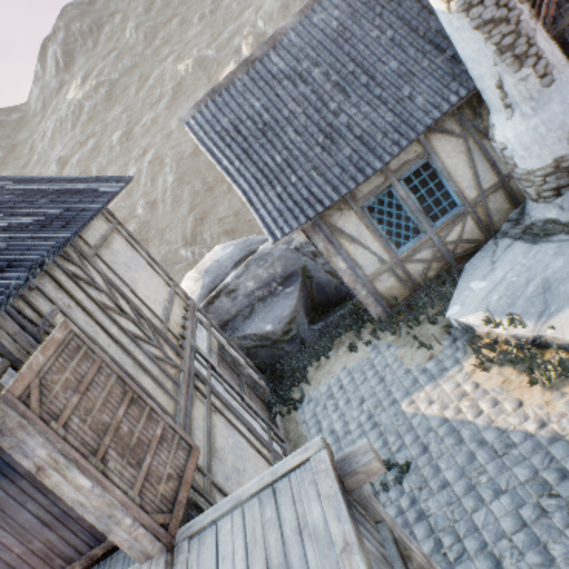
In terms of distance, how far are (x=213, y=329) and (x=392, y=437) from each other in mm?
4293

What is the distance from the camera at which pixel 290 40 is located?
10637 mm

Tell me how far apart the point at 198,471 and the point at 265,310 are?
6328 mm

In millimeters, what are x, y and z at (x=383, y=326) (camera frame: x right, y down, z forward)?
(1996, 871, 11006)

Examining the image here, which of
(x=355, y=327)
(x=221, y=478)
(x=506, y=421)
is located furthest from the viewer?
(x=355, y=327)

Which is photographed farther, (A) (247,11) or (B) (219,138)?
(A) (247,11)

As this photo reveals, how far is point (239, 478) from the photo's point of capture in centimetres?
717

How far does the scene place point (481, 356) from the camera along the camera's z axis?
8322mm

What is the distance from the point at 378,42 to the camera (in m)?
10.1

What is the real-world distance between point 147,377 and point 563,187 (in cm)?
765

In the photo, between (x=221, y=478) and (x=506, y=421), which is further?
(x=506, y=421)

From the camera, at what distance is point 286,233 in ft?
32.0

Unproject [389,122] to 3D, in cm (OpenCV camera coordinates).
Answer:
(189, -307, 970)

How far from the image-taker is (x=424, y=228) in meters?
10.6

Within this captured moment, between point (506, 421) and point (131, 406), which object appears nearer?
point (131, 406)

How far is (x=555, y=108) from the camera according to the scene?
8.70 m

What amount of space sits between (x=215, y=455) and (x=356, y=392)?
12.7 feet

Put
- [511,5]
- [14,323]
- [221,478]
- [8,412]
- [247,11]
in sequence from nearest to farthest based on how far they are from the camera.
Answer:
[8,412], [14,323], [221,478], [511,5], [247,11]

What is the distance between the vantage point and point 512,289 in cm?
896

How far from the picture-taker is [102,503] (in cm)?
437

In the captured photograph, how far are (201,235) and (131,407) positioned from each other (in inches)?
1364

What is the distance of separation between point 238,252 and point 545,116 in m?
7.65

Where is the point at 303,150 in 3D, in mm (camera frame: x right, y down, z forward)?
(298, -2715, 10073)
